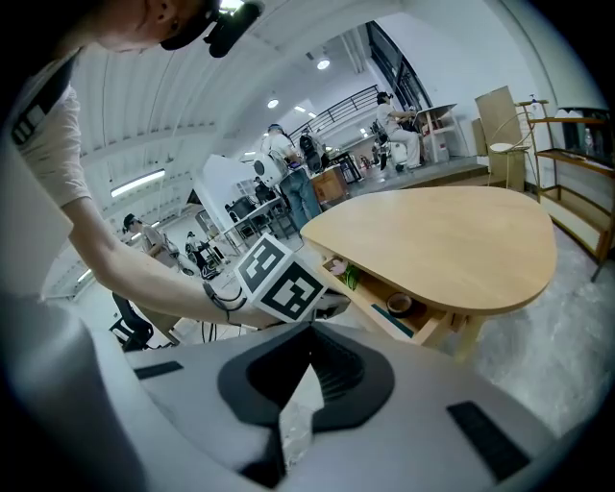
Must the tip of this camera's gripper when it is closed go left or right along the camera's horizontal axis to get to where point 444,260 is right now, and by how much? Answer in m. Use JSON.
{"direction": "right", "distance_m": 0.237}

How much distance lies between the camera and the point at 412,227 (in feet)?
1.067

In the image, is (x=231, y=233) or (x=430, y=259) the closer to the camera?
(x=430, y=259)

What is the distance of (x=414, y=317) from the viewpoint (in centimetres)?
24.5

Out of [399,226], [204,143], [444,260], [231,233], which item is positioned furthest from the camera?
[231,233]

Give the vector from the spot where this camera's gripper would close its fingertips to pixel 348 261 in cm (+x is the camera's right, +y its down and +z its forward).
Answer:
(10.6, -1.6, 26.0)

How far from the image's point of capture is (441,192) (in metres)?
0.392

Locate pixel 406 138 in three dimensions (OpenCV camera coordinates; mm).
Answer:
(1529, -1718, 1718)

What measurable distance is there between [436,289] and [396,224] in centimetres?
25.6

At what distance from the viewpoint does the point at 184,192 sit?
377.9 centimetres

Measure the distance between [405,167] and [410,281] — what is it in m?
2.808

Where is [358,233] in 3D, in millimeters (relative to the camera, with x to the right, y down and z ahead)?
(154, -43, 442)

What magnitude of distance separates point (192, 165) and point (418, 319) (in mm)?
4846

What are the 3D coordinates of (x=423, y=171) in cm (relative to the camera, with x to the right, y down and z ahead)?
(156.0, -104.9, 156.5)

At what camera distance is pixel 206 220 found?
4.555m

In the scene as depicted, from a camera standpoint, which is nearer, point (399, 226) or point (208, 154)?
point (399, 226)

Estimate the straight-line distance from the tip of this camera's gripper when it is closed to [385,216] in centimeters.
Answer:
46.5

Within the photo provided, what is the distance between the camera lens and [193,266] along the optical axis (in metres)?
1.711

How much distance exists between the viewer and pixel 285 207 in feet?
9.173

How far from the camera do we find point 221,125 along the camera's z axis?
213.9 cm

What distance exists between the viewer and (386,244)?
1.062ft

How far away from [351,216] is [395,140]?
2.346 meters

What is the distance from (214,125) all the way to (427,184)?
12.837ft

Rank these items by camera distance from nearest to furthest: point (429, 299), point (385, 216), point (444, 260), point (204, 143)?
point (429, 299) → point (444, 260) → point (385, 216) → point (204, 143)

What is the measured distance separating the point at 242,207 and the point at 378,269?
408.4 cm

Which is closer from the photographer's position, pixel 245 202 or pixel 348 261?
pixel 348 261
